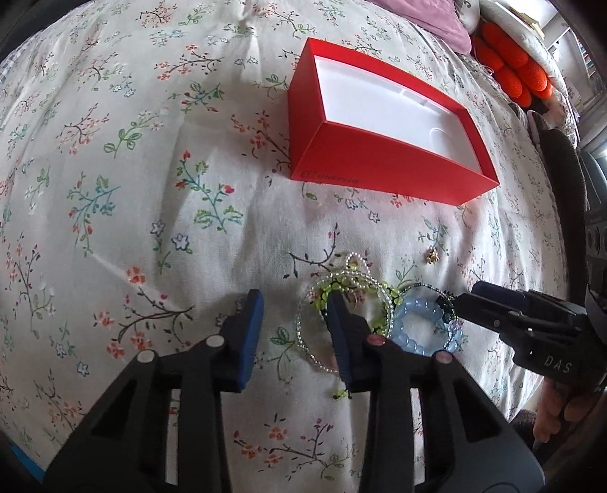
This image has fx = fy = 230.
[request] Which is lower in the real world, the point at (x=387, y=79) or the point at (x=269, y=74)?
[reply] the point at (x=269, y=74)
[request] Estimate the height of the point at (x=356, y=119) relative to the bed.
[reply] approximately 3cm
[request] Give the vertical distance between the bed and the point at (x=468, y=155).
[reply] approximately 4cm
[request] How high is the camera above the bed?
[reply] approximately 12cm
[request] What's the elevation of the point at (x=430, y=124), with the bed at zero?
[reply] approximately 4cm
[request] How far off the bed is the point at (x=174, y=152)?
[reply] approximately 0cm
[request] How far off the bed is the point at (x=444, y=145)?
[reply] approximately 3cm
